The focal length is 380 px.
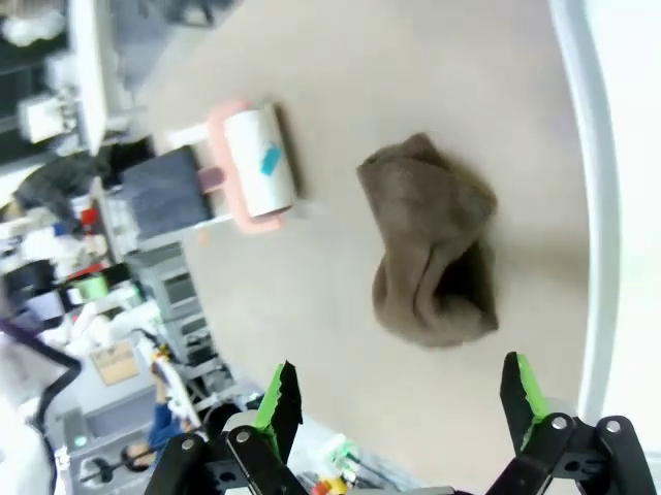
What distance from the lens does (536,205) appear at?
20.7 cm

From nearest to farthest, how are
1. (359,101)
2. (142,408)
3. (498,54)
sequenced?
(498,54) → (359,101) → (142,408)

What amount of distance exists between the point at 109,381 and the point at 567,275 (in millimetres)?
3164

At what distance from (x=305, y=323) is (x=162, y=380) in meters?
2.250

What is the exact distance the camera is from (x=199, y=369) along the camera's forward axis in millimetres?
2142

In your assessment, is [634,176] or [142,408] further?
[142,408]

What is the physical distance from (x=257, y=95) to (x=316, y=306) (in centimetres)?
25.0

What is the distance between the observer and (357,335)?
1.293 feet

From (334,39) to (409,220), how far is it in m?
0.169

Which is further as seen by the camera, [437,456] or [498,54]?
[437,456]

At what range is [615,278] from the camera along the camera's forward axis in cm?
17.2

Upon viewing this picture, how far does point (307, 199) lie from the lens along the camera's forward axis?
38.1 cm

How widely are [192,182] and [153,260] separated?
1.878m

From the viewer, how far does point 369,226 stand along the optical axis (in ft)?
1.071

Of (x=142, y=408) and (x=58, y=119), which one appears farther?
(x=142, y=408)

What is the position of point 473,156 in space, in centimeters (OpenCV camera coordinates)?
(9.7, -6.7, 22.8)

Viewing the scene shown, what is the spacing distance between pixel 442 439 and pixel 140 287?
221.5 cm

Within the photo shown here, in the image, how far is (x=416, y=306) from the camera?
9.59 inches

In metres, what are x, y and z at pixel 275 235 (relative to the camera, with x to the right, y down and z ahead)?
(-0.060, -0.028, 0.453)

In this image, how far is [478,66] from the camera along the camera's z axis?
201 mm

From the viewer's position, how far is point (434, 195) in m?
0.232

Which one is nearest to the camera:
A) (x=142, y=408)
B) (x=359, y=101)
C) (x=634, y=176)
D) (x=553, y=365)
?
(x=634, y=176)

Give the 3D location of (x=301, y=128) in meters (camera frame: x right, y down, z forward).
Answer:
(-0.023, -0.126, 0.349)
